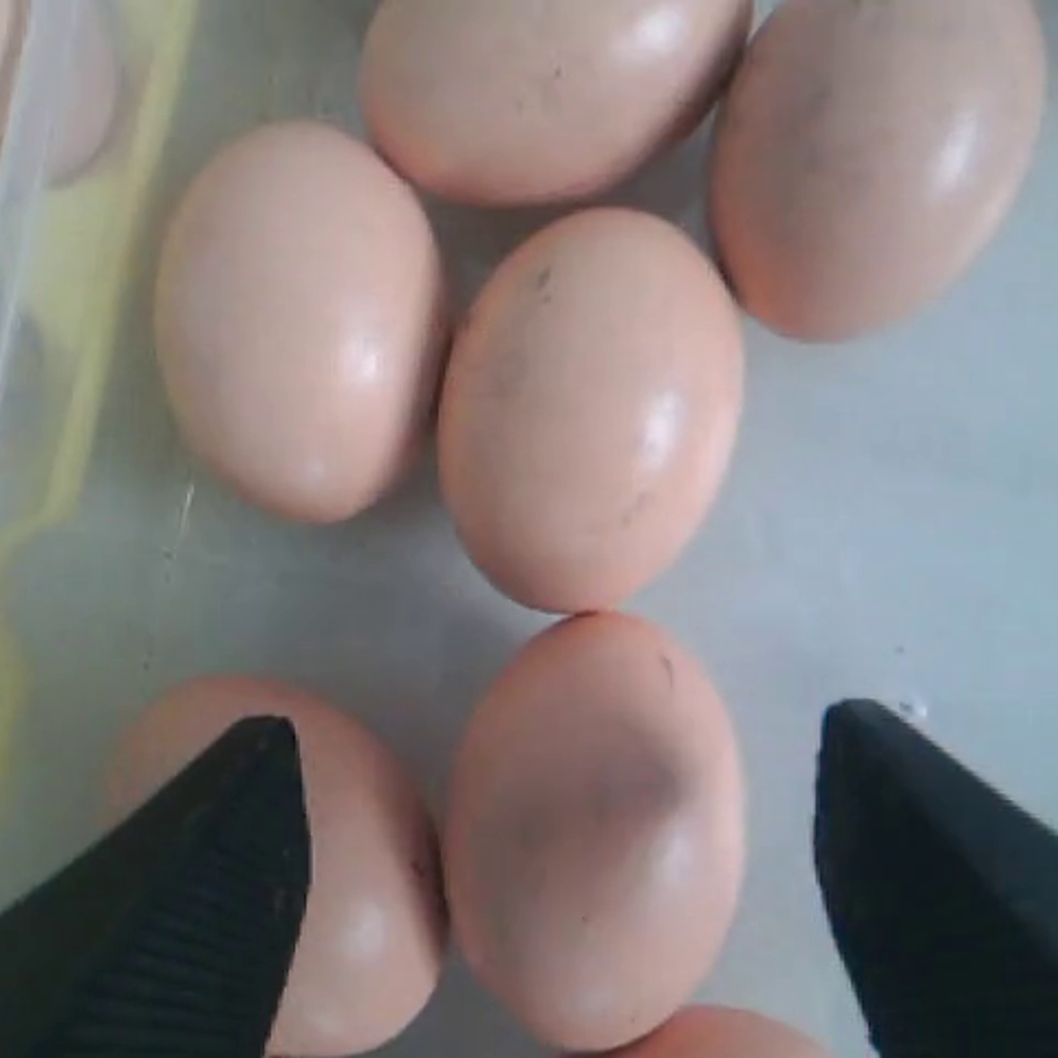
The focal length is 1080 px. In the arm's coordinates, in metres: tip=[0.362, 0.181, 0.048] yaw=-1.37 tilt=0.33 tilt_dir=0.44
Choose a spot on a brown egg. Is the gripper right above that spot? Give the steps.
Brown egg: at (594, 832)
Where the gripper would land: (564, 745)
Gap right in the image: about 0.004 m
Gap up in the image: about -0.009 m
Image right, in the arm's axes = (cos(yaw), sin(yaw)) = (cos(-1.37), sin(-1.37)) = (0.199, -0.980)
Image up, in the arm's axes = (-sin(yaw), cos(yaw)) = (0.980, 0.199)
Move = gap right * image right + gap up * image up = 0.004 * (0.199, -0.980) + (-0.009) * (0.980, 0.199) = (-0.008, -0.006) m
New position = tip + move = (0.362, 0.181) + (-0.008, -0.006) = (0.354, 0.175) m
Length of the move = sqrt((-0.008)^2 + (-0.006)^2) = 0.010 m
Lined up (within 0.02 m)? 0.010 < 0.02, so yes
